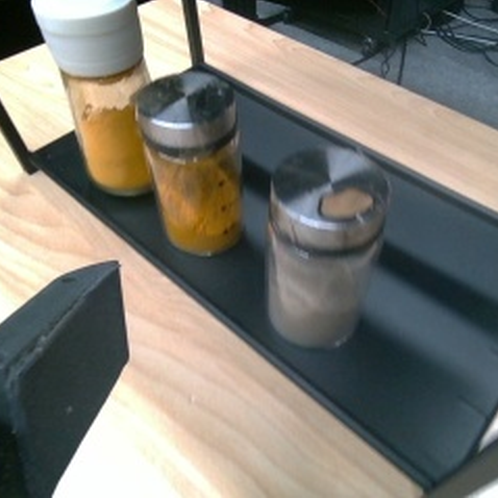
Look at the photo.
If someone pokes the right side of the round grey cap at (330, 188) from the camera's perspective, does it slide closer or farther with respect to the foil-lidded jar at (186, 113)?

closer

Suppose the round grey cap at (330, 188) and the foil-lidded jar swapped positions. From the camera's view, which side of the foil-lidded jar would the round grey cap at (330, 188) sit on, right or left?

left

